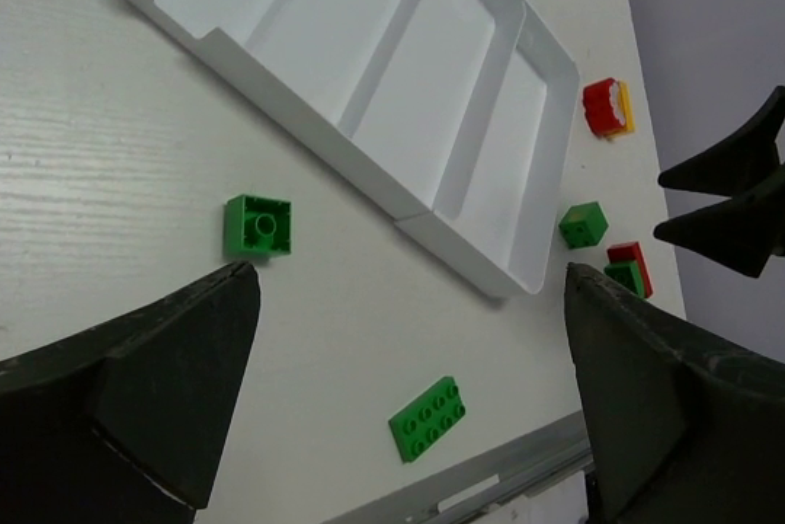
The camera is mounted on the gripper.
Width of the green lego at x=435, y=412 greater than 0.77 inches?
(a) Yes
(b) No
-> (a) Yes
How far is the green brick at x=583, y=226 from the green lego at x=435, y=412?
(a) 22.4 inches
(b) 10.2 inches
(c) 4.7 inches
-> (b) 10.2 inches
